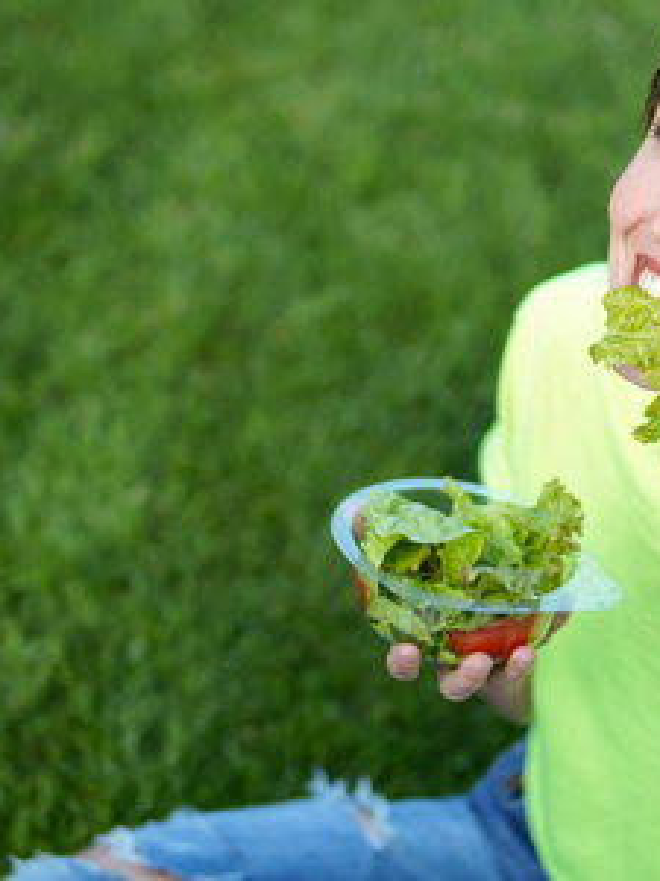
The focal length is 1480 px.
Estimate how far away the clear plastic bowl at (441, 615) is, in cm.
211.3
